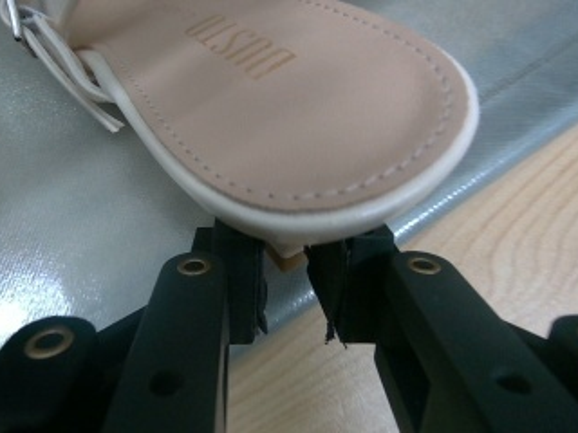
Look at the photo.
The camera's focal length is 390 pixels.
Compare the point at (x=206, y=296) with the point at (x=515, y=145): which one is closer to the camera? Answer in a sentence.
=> Of the point at (x=206, y=296) and the point at (x=515, y=145), the shallower in depth is the point at (x=206, y=296).
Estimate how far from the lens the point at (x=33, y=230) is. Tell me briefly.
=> The scene depth at the point at (x=33, y=230) is 14 centimeters.
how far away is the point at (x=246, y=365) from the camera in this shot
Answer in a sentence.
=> The point at (x=246, y=365) appears at a camera distance of 13 centimeters.
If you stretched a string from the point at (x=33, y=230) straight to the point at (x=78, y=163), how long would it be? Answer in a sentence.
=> Measured in 3D, the distance from the point at (x=33, y=230) to the point at (x=78, y=163) is 3 centimeters.
